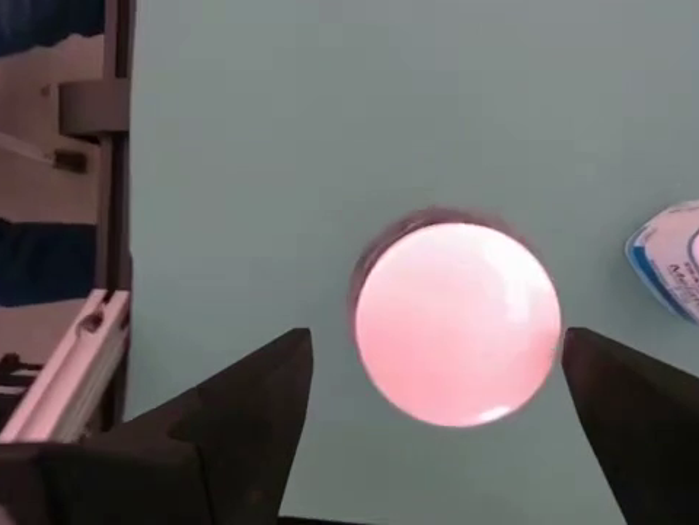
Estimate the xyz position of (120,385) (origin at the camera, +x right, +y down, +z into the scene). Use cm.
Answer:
(-11.5, 6.2, 24.7)

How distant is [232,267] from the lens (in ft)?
0.777

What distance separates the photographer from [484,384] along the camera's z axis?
0.293 ft

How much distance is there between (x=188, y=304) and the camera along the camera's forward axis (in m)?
0.240

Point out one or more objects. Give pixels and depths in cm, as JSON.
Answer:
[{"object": "white cap", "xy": [457, 321], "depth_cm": 8.9}]

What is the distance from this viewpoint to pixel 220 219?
23.6 centimetres

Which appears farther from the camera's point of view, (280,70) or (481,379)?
(280,70)

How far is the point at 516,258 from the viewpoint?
0.088 meters

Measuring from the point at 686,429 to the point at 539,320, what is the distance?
30mm

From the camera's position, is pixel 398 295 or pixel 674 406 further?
pixel 398 295

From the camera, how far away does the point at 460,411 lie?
90 mm

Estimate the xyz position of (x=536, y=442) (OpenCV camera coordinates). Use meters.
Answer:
(0.093, 0.090, 0.226)

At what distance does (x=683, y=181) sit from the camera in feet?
0.688

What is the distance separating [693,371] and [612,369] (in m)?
0.183

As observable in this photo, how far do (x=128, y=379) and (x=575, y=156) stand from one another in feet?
0.807

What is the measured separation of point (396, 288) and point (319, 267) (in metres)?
0.144

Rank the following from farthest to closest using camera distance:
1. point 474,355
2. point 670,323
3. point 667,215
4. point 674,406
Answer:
point 670,323
point 667,215
point 474,355
point 674,406

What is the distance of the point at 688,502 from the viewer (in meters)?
0.063
